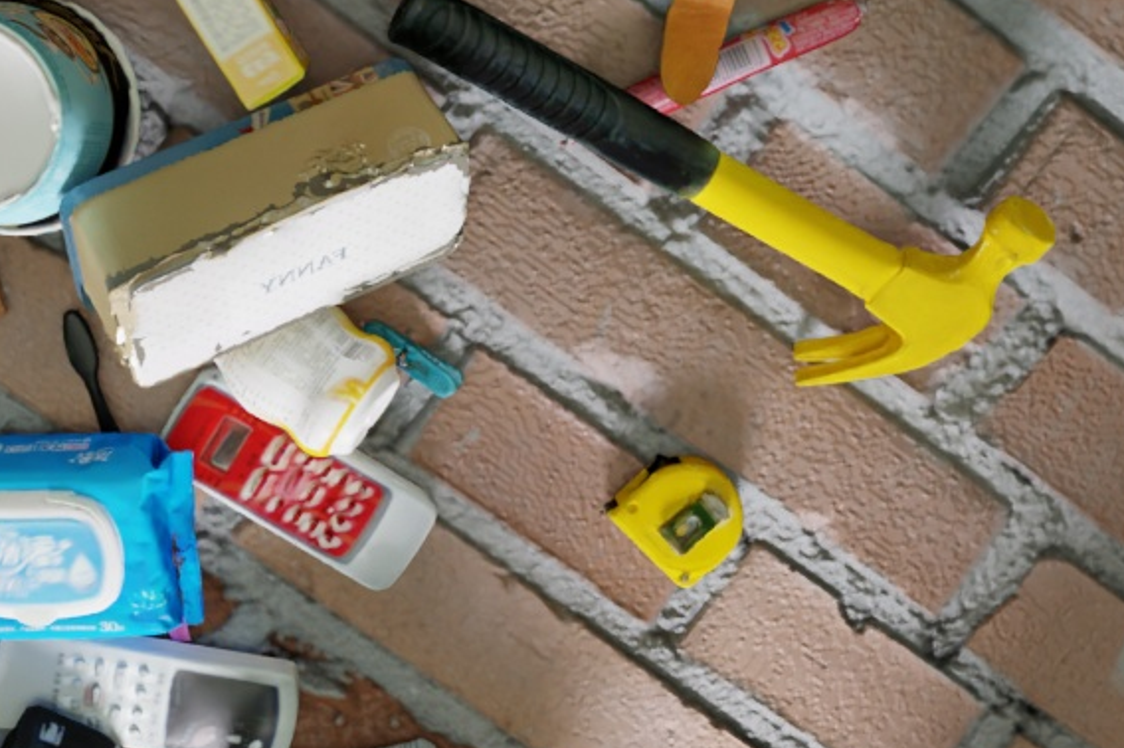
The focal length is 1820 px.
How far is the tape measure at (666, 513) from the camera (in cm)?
87.8
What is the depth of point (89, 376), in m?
0.871
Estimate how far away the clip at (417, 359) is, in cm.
86.0
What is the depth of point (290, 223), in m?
0.751
